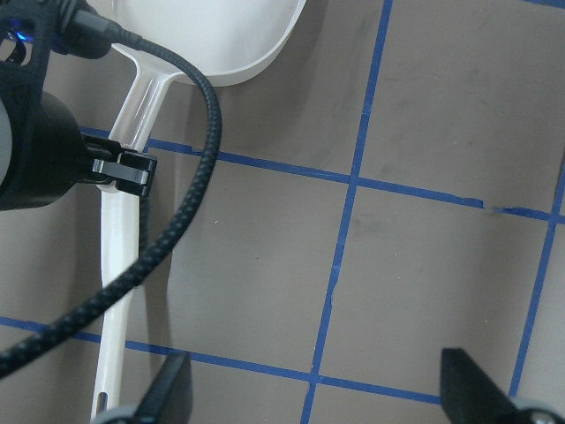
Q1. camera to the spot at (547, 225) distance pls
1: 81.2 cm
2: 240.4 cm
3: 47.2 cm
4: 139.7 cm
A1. 3

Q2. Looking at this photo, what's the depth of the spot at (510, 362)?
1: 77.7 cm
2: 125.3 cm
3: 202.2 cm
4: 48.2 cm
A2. 4

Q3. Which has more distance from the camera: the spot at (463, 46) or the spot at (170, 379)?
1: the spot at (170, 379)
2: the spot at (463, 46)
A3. 2

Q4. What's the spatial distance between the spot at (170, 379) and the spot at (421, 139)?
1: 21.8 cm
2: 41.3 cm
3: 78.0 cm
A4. 2

